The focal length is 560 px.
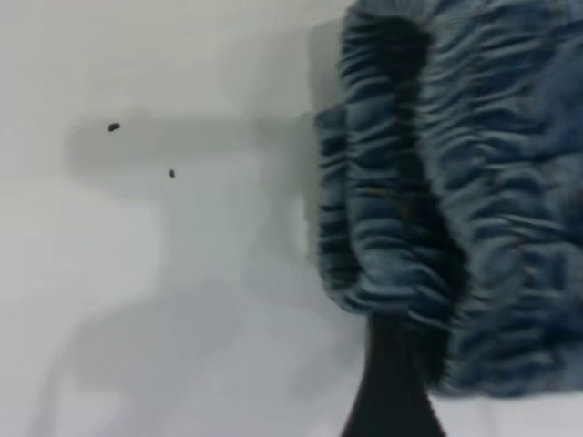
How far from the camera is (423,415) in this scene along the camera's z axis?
87mm

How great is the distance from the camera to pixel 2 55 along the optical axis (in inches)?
10.68

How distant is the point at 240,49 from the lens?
0.281 m

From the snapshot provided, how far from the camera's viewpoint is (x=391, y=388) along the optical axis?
9.4cm

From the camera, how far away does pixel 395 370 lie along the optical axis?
10.0 cm

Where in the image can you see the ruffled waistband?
(400,182)

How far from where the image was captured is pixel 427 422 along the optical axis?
0.085 metres

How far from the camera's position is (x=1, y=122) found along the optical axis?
0.264 metres
